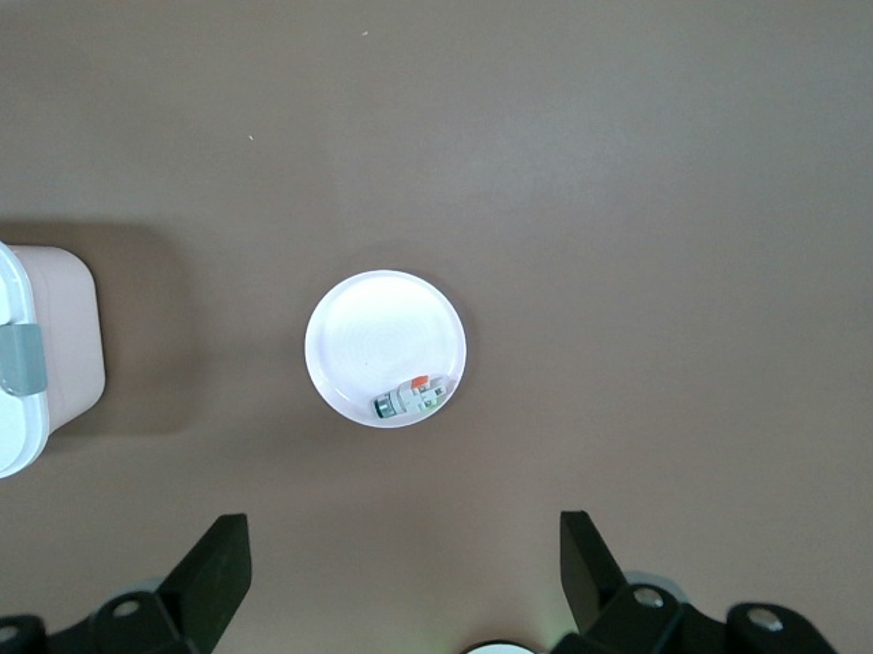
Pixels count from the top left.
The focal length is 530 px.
the pink plate seen at (370, 333)_width: 18.6 cm
line length the pink plate seen at (370, 333) to the white box seen at (42, 341): 32.1 cm
the pink plate seen at (370, 333) distance to camera: 61.4 cm
the white box seen at (42, 341) camera depth: 50.3 cm
